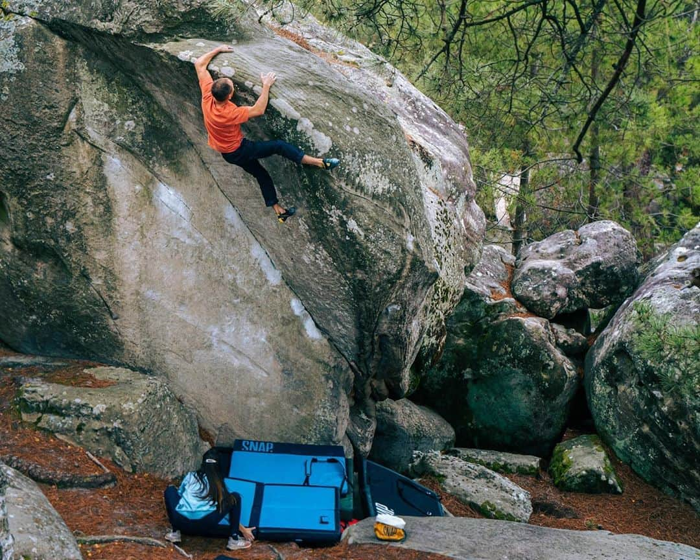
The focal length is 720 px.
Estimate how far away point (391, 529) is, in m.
6.902
